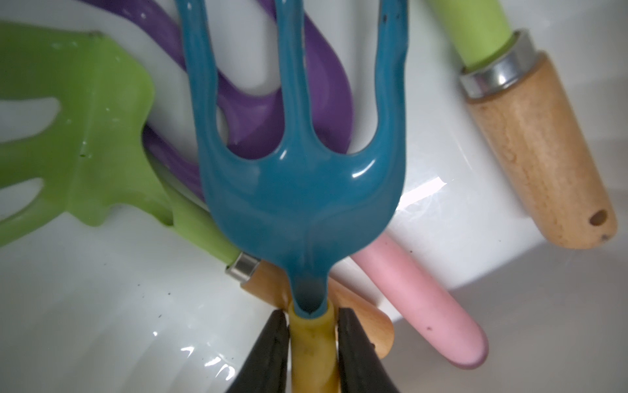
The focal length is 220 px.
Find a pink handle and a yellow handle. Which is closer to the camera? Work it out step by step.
Pink handle: pixel (426, 305), depth: about 9.7 cm
Yellow handle: pixel (312, 333), depth: about 7.5 cm
Depths: 7.5 < 9.7
Answer: yellow handle
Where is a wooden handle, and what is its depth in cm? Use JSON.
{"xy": [526, 121], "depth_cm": 7.0}
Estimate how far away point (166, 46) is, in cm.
7.0
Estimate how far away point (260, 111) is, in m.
0.077
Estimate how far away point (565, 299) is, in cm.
11.3
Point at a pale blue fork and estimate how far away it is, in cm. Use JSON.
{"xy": [302, 205], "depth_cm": 7.3}
